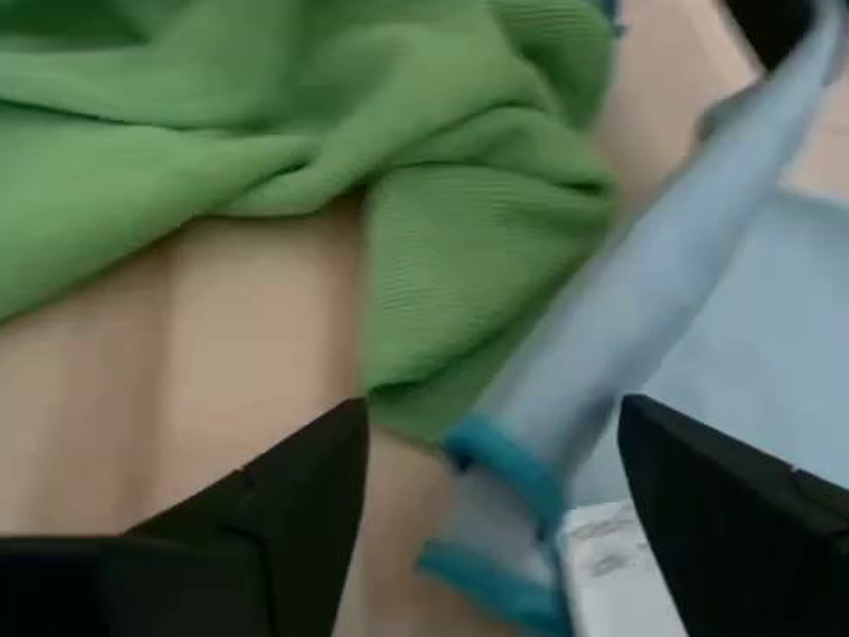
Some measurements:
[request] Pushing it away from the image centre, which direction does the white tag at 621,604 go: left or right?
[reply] right
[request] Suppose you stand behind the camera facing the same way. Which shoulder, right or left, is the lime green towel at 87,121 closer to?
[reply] left
